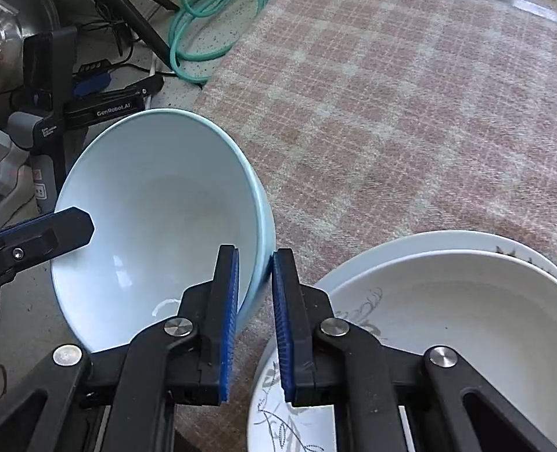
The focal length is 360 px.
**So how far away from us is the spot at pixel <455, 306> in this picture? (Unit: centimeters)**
About 16.3 cm.

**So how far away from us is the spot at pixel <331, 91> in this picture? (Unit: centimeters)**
About 25.8 cm.

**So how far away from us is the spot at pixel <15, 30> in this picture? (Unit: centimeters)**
About 39.5 cm.

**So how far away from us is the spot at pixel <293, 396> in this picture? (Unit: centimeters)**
About 7.3 cm.

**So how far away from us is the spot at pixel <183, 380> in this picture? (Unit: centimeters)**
About 7.0 cm.

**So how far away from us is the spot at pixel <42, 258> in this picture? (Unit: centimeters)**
About 13.5 cm.

